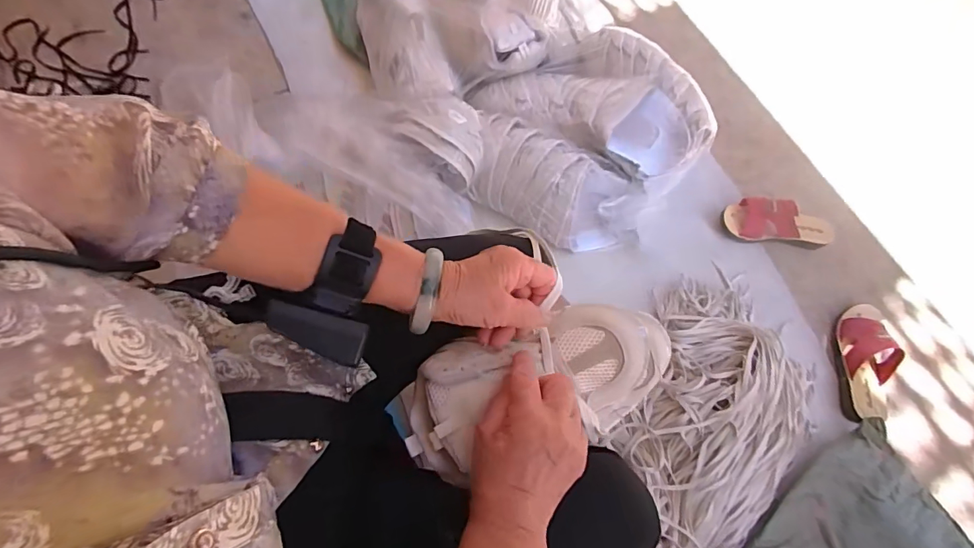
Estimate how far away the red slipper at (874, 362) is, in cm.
87.7
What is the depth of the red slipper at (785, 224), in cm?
94.5
